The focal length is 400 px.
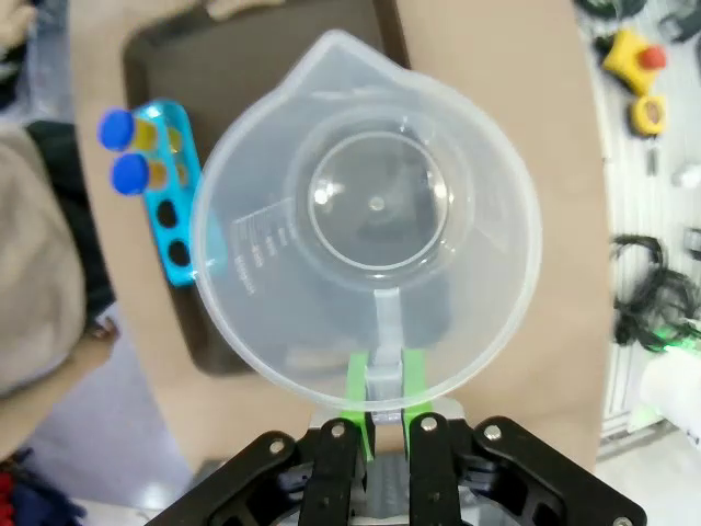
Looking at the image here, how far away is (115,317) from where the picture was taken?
1.442 metres

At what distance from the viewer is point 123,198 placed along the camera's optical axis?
39.6 cm

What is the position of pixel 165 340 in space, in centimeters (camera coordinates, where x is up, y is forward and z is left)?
(-8.6, 44.2, 22.9)

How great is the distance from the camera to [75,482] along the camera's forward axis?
69.65 inches

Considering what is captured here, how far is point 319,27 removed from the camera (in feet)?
1.141

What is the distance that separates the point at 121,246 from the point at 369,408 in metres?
0.417

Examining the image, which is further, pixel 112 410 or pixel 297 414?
pixel 112 410

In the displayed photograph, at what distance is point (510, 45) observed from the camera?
0.352 meters

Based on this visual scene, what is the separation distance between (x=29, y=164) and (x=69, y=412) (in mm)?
1863

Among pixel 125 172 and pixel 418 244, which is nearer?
pixel 418 244

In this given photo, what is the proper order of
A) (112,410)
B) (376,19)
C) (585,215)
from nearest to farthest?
(376,19) < (585,215) < (112,410)

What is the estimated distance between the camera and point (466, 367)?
0.109 metres

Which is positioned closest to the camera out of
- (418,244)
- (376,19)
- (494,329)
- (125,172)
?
(494,329)

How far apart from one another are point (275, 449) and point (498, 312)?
73 millimetres

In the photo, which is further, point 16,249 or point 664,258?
point 664,258

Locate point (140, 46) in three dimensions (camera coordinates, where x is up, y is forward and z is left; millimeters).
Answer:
(239, 336, 229)

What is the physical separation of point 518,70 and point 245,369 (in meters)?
0.440

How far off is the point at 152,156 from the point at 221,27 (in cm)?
15.7

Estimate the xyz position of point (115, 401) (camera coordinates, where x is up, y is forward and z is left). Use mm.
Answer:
(-620, 1561, 1120)

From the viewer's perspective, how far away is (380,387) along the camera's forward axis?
121 mm

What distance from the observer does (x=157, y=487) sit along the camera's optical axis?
1.700 metres

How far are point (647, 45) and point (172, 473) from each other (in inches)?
89.77

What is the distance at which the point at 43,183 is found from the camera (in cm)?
39.3
